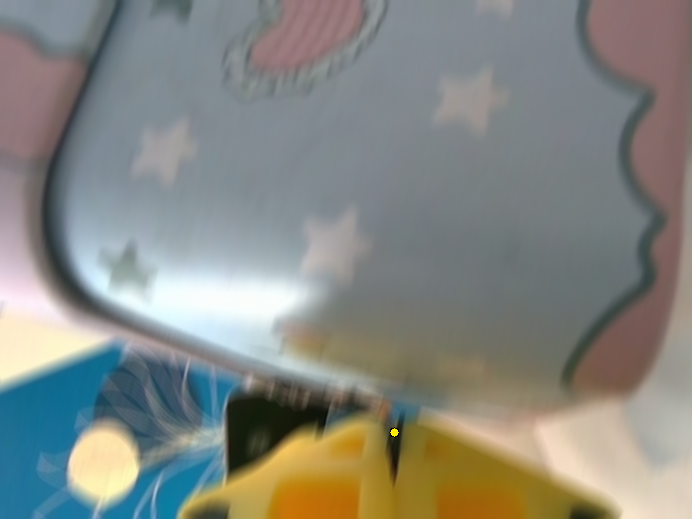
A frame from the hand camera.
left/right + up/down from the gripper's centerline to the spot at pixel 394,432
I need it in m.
left by 0.001, then up by 0.009

